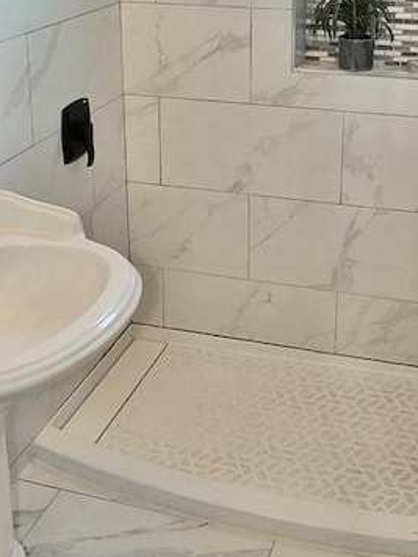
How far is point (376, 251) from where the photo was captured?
3019 mm

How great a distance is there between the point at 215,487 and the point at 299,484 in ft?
0.78

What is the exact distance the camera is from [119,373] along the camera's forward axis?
10.3 ft

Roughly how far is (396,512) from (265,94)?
4.25ft

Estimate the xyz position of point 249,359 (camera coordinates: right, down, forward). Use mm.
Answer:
(139, 266, 3229)

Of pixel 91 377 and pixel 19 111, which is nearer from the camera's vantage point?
pixel 19 111

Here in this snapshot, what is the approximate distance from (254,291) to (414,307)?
0.54 m

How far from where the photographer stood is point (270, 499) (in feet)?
8.31

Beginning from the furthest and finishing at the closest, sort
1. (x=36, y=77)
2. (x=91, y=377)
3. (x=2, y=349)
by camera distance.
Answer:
(x=91, y=377) → (x=36, y=77) → (x=2, y=349)

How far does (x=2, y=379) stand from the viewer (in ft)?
5.46

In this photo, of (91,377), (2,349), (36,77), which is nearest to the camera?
(2,349)

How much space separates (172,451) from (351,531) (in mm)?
588

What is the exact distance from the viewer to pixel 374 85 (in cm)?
280

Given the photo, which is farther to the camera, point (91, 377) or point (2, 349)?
point (91, 377)

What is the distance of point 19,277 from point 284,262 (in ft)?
3.98

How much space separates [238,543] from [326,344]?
90cm

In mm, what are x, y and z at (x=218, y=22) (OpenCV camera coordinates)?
(30, -817, 2882)

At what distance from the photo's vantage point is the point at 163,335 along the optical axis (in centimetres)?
335

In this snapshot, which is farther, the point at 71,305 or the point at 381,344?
the point at 381,344

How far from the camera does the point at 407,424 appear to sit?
2884 millimetres

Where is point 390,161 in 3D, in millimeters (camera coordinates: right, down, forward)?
(572, -366, 2883)

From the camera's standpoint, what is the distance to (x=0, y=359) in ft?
6.19

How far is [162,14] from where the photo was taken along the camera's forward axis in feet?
9.60
